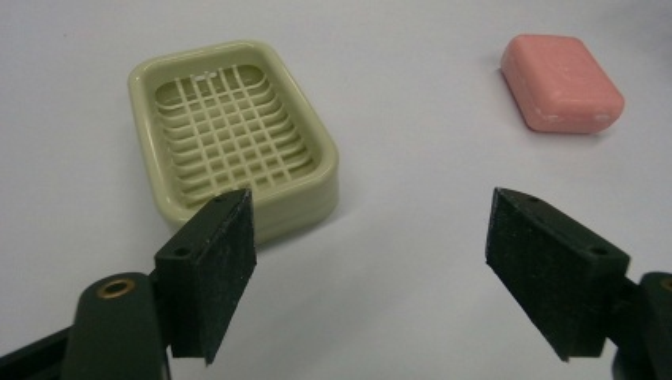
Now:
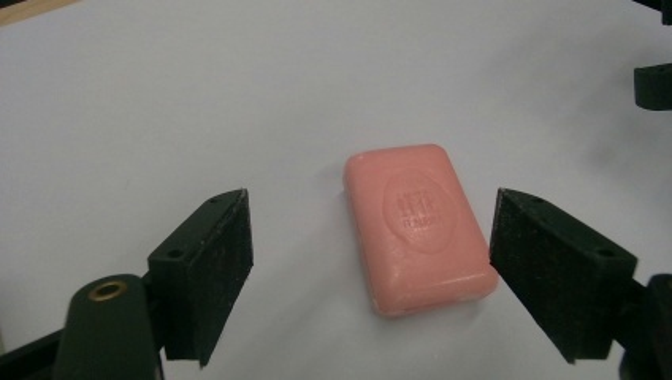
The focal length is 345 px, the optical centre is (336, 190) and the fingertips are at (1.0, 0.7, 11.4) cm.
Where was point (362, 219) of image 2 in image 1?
[528, 68]
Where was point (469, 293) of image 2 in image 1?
[604, 110]
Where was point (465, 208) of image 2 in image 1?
[600, 71]
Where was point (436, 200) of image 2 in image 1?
[580, 63]
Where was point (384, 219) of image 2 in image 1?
[545, 67]
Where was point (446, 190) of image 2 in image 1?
[586, 60]
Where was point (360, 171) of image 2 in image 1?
[524, 43]
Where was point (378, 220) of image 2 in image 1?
[541, 67]
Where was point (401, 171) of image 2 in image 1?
[554, 47]
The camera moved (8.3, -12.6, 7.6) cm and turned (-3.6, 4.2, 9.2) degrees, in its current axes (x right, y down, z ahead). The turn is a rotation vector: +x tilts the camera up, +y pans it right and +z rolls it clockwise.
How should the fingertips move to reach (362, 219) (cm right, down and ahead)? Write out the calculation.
In image 1: (528, 68)
Lens distortion: small
With the camera's turn undone = (528, 68) rotated by (3.6, -4.2, -9.2) degrees = (478, 21)
Parallax in y = 21 - 219 = -198 px
Pixels from centre = 21 - 190 = -169 px
Depth = (focal length * move down - pixels from centre * move ahead) / parallax = (345 * (-12.6) - (-169) * 7.6) / (-198) = (-4347 - (-1284.4)) / (-198) = -3062.6 / (-198) = 15.5 cm
Right of the camera = (x - centre x) * depth / focal length = (362 - 336) * 15.5 / 345 = 1.2 cm
Down from the camera = (y - centre y) * depth / focal length = (219 - 190) * 15.5 / 345 = 1.3 cm
From the fingertips = (right, down, depth) - fingertips = (1.2, 1.3, 15.5) - (1.0, 0.7, 11.4) = (0.2, 0.6, 4.1) cm
Between the fingers? no
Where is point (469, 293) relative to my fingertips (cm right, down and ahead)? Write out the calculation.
In image 1: (604, 110)
Lens distortion: small
With the camera's turn undone = (604, 110) rotated by (3.6, -4.2, -9.2) degrees = (553, 53)
Parallax in y = 53 - 293 = -240 px
Pixels from centre = 53 - 190 = -137 px
Depth = (focal length * move down - pixels from centre * move ahead) / parallax = (345 * (-12.6) - (-137) * 7.6) / (-240) = (-4347 - (-1041.2)) / (-240) = -3305.8 / (-240) = 13.8 cm
Right of the camera = (x - centre x) * depth / focal length = (469 - 336) * 13.8 / 345 = 5.3 cm
Down from the camera = (y - centre y) * depth / focal length = (293 - 190) * 13.8 / 345 = 4.1 cm
From the fingertips = (right, down, depth) - fingertips = (5.3, 4.1, 13.8) - (1.0, 0.7, 11.4) = (4.3, 3.4, 2.4) cm
Between the fingers? no
